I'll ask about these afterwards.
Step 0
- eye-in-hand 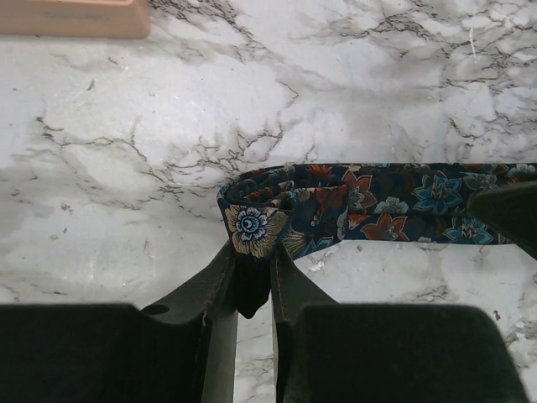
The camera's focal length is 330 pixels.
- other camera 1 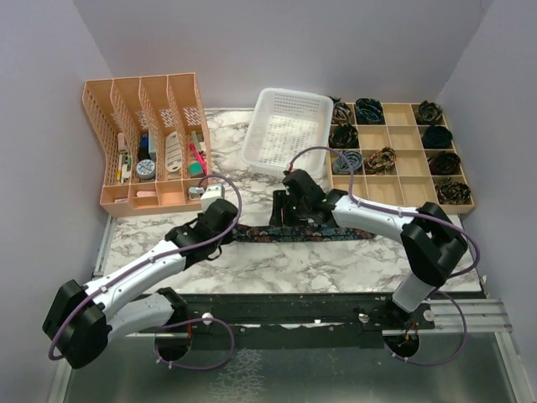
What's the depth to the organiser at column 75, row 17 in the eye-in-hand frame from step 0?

16.7 cm

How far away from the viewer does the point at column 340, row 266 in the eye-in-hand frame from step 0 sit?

23.8 cm

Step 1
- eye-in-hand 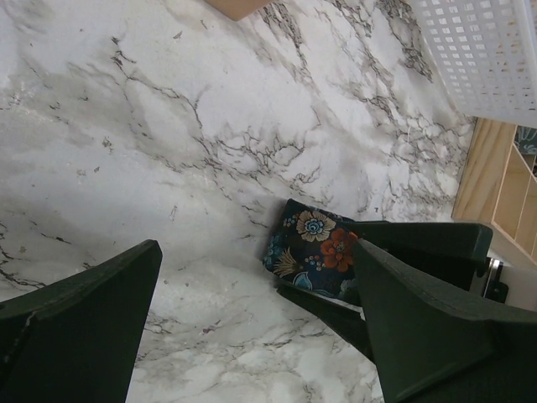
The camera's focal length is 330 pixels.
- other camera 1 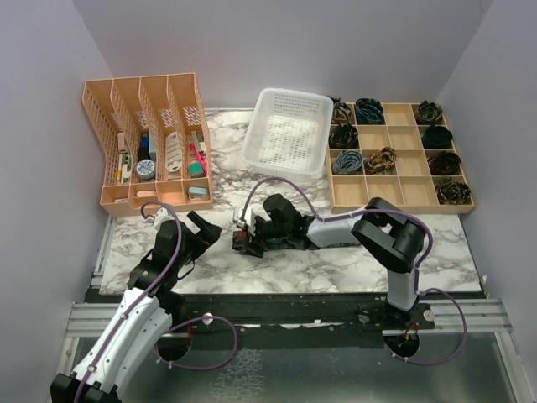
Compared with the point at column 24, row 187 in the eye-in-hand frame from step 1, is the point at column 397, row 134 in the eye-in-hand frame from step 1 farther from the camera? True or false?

True

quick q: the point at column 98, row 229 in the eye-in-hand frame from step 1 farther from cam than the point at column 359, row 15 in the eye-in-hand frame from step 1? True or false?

False

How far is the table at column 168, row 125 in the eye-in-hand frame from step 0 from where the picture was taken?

20.7 cm

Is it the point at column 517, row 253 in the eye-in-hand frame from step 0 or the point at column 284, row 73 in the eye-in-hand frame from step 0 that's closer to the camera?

The point at column 284, row 73 in the eye-in-hand frame from step 0

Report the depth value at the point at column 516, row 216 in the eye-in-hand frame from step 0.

16.3 cm

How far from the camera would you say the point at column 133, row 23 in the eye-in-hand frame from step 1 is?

17.5 cm

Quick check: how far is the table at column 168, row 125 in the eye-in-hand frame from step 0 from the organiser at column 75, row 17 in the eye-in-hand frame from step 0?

7.1 cm

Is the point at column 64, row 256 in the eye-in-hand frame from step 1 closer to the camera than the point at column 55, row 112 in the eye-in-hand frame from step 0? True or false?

True

